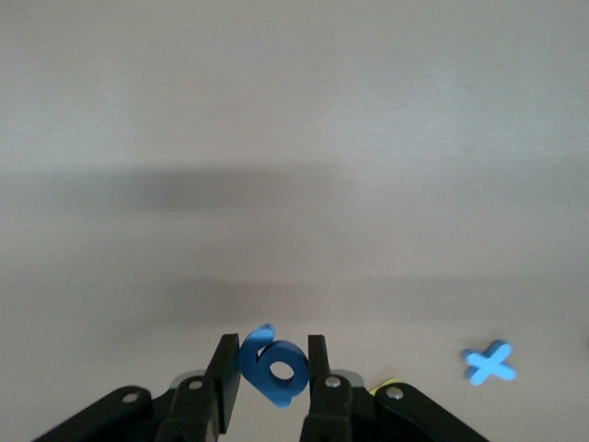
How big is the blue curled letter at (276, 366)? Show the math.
Real size ≈ 3.1 cm
Edge pixels: (245, 339), (302, 389)
Size in the image = √((302 − 245)² + (389 − 339)²) = 76 px
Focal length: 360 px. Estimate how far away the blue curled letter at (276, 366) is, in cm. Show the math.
Depth = focal length × real size ÷ size in the image = 360 × 3.1 ÷ 76 = 14.7 cm
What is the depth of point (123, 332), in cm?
26.2
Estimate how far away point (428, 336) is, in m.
0.255
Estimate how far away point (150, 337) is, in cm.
26.1
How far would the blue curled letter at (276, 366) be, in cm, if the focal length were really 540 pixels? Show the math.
Depth = focal length × real size ÷ size in the image = 540 × 3.1 ÷ 76 = 22.0 cm
